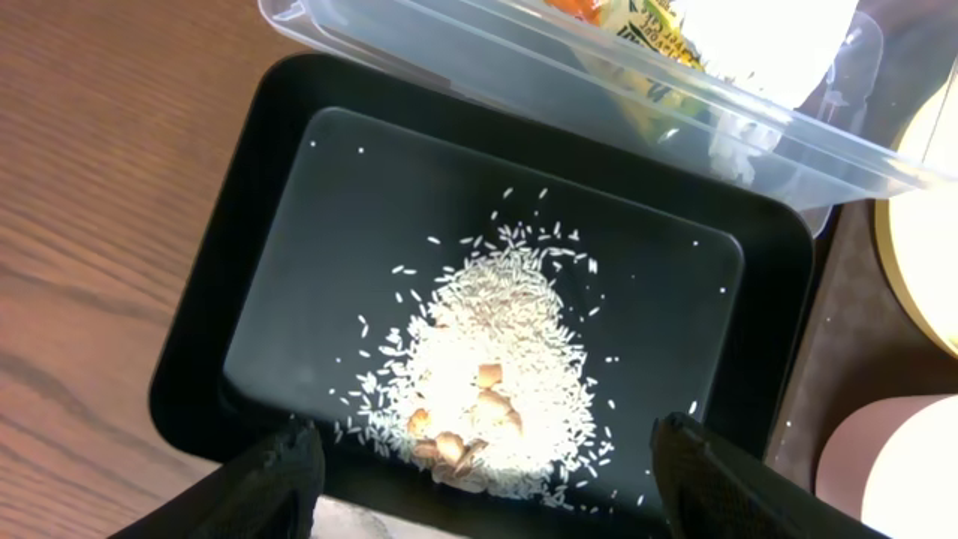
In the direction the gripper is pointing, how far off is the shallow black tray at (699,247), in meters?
Something like 0.171 meters.
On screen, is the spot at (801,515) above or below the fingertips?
The spot at (801,515) appears below the fingertips in the photo.
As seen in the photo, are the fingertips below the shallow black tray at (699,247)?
Yes.
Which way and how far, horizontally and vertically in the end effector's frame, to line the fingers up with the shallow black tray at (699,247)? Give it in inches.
You'd move 4.6 inches right and 1.3 inches down.
